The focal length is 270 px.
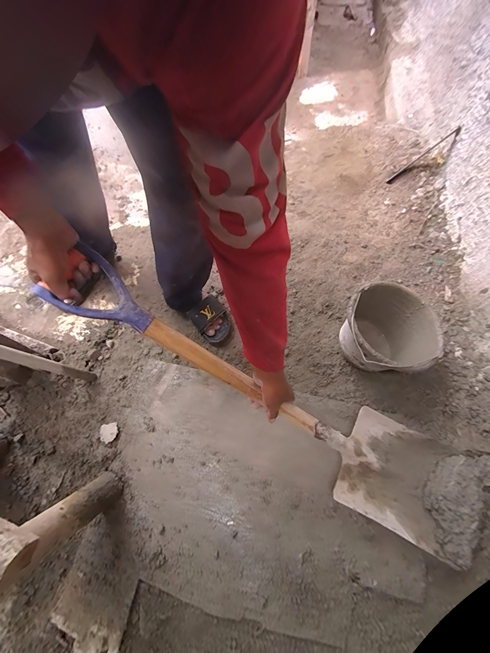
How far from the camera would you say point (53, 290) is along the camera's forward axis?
1.362ft

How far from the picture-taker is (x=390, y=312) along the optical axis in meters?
0.769

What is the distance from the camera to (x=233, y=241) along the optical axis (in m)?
0.273

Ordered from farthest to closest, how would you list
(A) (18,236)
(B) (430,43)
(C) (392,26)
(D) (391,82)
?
(C) (392,26) > (D) (391,82) > (B) (430,43) > (A) (18,236)

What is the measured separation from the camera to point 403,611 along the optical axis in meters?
0.554

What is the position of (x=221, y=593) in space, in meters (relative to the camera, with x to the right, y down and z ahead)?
(-0.051, 0.565, 0.575)

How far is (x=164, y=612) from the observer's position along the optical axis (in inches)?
22.32

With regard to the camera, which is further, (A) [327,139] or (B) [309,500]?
(A) [327,139]

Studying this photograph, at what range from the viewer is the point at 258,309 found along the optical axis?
35.5 centimetres

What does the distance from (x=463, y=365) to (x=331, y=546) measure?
0.553 meters

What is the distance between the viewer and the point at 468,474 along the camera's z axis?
1.998 feet

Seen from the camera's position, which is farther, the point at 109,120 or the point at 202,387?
the point at 109,120

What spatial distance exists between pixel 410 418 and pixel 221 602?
0.607 meters

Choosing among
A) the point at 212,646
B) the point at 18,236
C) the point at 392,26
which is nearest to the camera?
the point at 212,646

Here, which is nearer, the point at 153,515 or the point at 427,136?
the point at 153,515

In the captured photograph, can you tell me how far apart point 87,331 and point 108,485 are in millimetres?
474

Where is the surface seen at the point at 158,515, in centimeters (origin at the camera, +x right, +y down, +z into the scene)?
(-20.3, 44.6, 63.9)

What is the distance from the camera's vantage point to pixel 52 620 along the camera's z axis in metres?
0.566

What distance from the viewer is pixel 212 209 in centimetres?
24.5

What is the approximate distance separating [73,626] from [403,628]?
670 mm

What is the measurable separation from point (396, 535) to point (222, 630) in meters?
0.414

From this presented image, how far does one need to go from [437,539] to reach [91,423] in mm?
876

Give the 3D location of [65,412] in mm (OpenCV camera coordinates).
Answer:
(-501, 239, 757)
